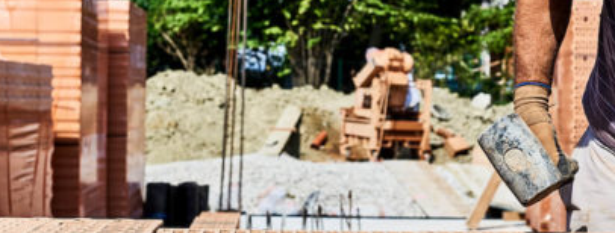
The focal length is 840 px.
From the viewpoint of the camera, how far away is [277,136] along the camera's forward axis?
16862 millimetres

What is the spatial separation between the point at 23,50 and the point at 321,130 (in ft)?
42.8

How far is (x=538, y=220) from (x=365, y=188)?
167 inches

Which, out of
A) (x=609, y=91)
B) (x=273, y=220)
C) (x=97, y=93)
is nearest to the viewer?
(x=609, y=91)

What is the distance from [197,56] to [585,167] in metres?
24.7

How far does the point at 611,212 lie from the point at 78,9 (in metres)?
4.35

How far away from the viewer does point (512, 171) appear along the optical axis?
83.9 inches

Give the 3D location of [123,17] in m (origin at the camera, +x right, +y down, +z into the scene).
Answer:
(-1.65, -0.89, 7.53)

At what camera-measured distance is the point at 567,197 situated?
106 inches

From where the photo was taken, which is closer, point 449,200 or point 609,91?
point 609,91

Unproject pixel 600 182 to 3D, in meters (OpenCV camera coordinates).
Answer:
(0.89, 0.20, 2.55)

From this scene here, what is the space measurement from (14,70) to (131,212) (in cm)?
340

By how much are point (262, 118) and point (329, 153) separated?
216 cm

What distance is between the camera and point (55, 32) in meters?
5.94

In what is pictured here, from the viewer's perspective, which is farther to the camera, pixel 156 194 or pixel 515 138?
pixel 156 194

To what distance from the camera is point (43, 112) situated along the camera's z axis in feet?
17.5

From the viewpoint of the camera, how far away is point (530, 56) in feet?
7.80

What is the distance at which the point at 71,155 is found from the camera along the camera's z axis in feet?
20.4

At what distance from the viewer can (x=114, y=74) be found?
297 inches

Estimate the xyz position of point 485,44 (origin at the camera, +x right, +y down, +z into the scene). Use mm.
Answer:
(4955, -2004, 23210)

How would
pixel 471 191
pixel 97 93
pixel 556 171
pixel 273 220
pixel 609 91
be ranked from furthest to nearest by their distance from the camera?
pixel 471 191, pixel 273 220, pixel 97 93, pixel 609 91, pixel 556 171

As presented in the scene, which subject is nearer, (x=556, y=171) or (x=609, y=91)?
(x=556, y=171)

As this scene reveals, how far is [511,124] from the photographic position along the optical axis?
7.04 ft
